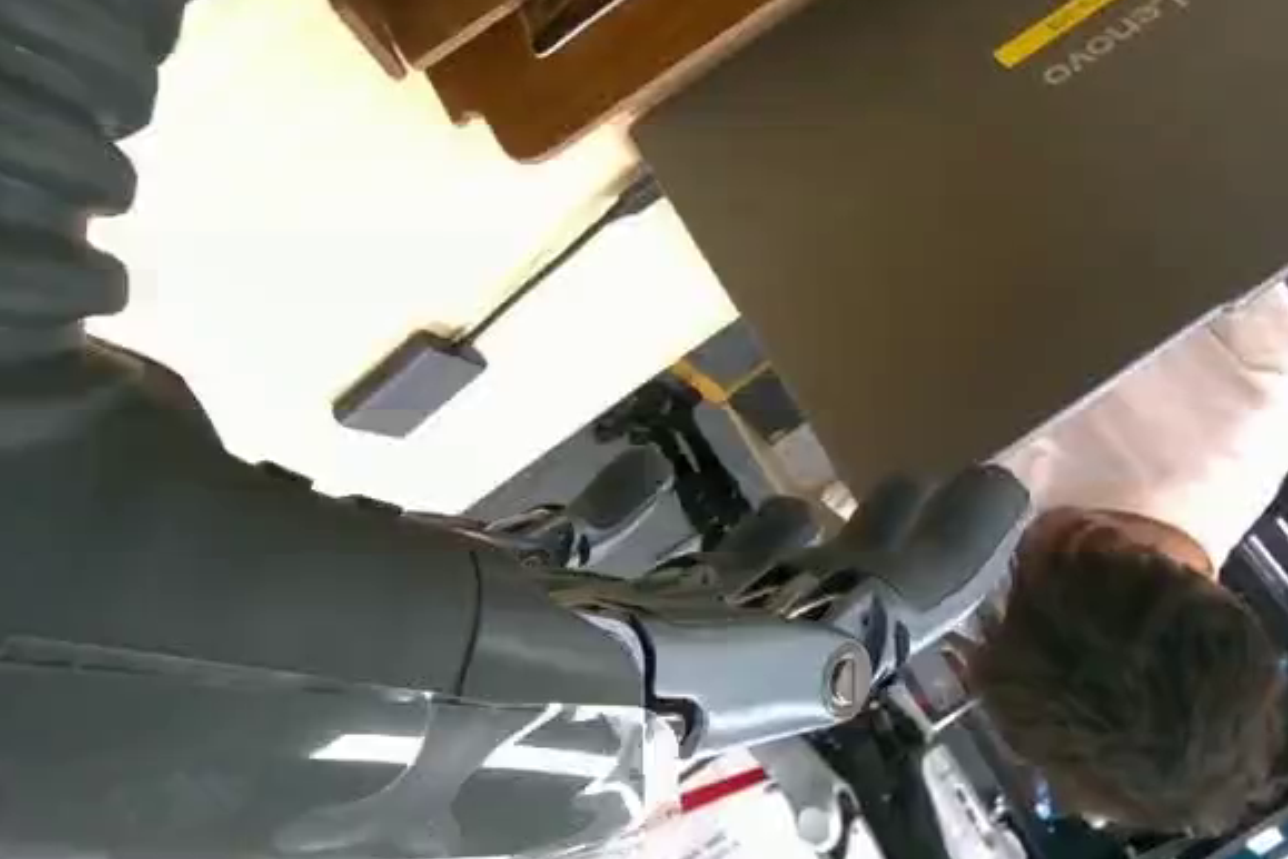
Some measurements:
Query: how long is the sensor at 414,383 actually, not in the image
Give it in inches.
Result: 2.9 in
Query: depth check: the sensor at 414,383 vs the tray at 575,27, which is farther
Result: the sensor
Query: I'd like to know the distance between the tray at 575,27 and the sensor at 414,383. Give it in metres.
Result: 0.352 m
